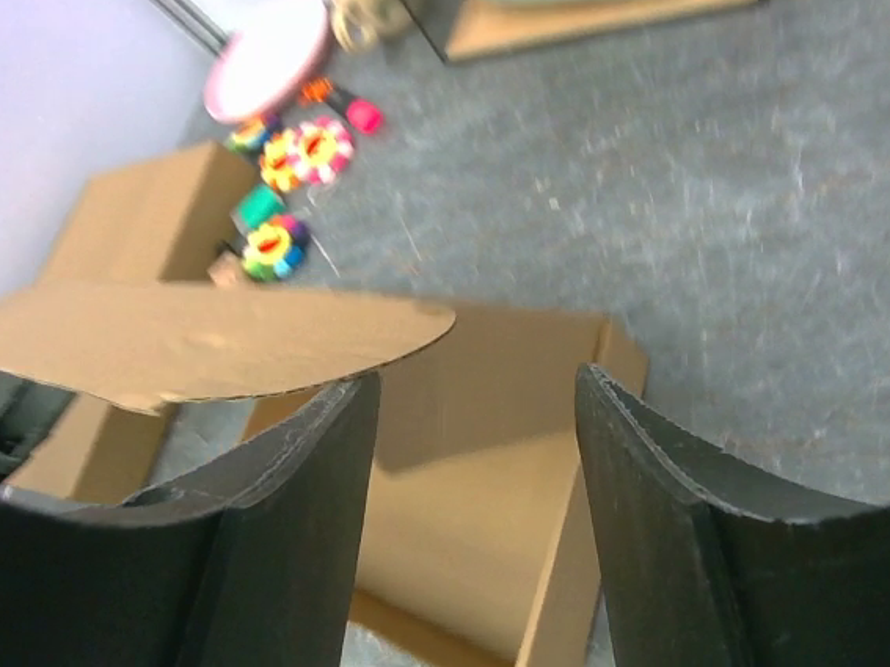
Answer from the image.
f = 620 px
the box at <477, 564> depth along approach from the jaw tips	0.035 m.
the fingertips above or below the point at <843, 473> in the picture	Above.
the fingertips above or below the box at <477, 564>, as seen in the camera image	Above.
